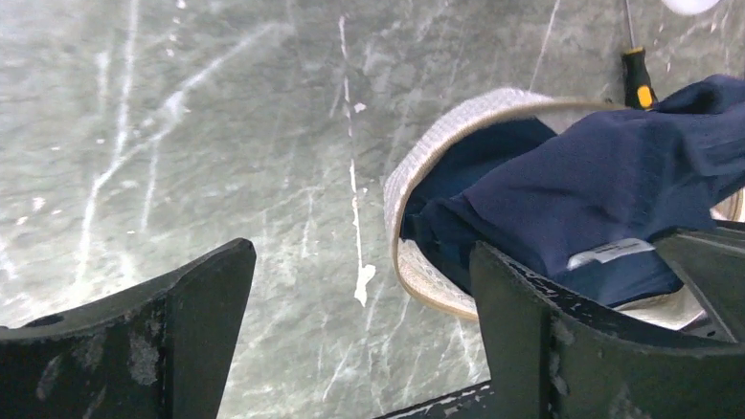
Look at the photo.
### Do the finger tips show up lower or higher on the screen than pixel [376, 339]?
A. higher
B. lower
A.

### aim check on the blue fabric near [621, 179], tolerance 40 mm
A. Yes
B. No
B.

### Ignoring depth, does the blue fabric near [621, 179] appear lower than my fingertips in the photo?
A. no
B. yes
A.

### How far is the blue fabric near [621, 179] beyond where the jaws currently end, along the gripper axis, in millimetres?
25 mm

